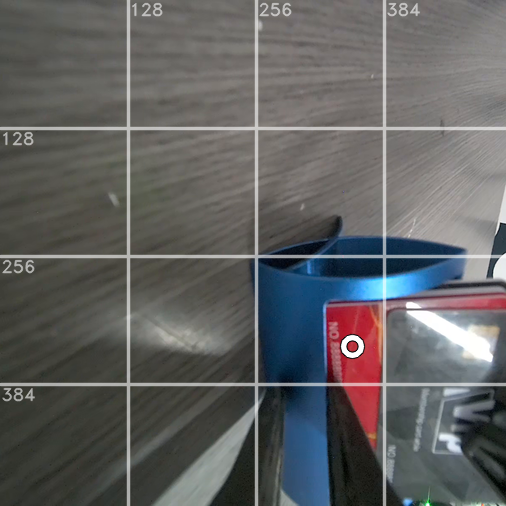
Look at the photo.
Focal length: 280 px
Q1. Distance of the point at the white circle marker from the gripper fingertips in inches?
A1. 1.5

